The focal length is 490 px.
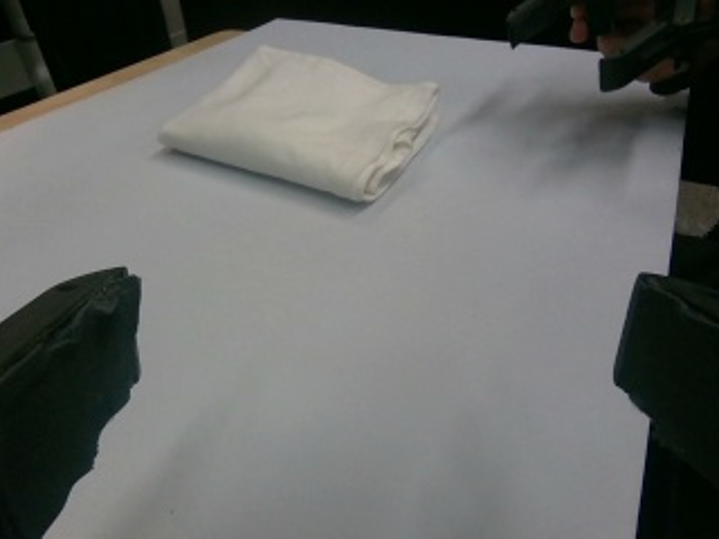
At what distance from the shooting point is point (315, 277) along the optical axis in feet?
0.836

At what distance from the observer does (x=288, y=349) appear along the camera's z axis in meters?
0.218

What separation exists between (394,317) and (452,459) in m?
0.074

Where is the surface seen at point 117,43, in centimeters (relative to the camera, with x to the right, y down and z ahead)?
(-90.2, -84.3, 176.0)

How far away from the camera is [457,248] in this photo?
274 mm

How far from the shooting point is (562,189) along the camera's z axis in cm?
32.2

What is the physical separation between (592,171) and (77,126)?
410mm

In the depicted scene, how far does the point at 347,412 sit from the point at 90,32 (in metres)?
1.985

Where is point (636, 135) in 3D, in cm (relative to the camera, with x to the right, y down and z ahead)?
(21.0, -10.1, 38.1)

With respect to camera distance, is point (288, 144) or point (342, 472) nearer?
point (342, 472)

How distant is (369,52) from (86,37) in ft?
5.296

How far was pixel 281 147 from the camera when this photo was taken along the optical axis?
31.4 centimetres

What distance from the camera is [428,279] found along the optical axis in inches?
10.01

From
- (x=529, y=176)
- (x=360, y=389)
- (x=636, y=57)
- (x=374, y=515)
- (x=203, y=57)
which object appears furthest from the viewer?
(x=203, y=57)

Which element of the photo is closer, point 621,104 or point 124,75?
point 621,104

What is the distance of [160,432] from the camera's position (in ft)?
0.606

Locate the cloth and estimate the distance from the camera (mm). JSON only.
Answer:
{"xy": [308, 120], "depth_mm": 337}

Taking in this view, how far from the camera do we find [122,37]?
1766 mm
